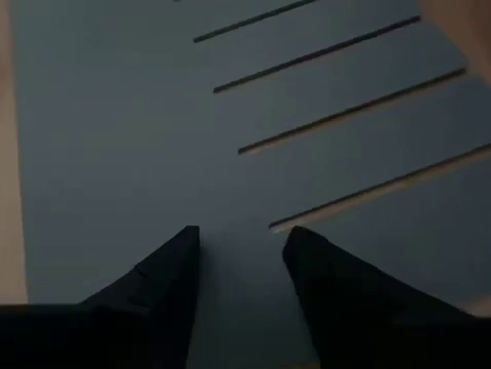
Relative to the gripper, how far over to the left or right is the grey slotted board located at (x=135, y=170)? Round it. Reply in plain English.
Approximately 0.04 meters left.
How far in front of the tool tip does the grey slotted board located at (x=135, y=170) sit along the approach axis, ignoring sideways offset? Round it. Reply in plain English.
That'd be 0.03 meters.
